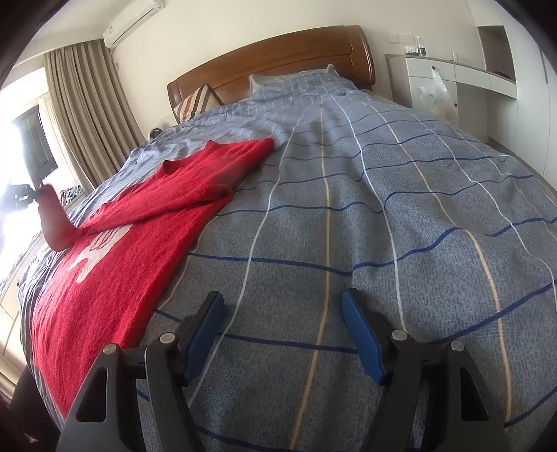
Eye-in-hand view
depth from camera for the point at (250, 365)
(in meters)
0.080 meters

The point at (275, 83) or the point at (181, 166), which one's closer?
the point at (181, 166)

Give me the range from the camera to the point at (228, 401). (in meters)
0.068 meters

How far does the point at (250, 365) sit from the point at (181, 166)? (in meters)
0.421 meters

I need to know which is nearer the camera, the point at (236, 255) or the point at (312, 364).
the point at (312, 364)

